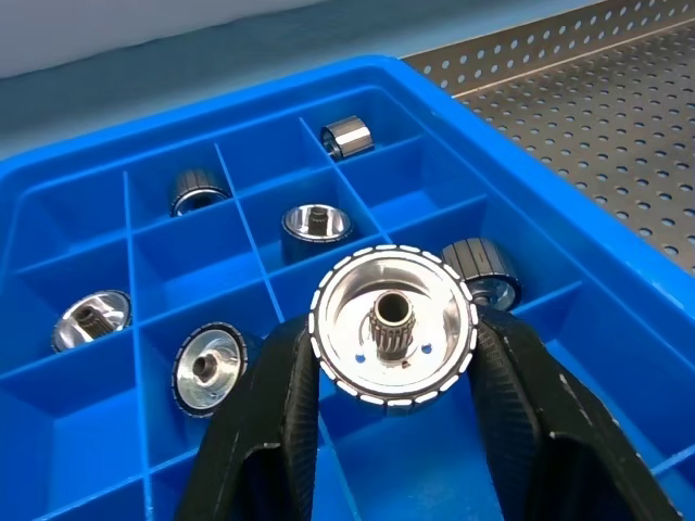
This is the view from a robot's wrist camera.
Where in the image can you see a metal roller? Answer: (394,325)
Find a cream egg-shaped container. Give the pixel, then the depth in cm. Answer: No cream egg-shaped container in view
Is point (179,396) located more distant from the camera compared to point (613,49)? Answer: No
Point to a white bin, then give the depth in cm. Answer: Not in the image
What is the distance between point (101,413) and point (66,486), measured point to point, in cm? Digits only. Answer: 2.9
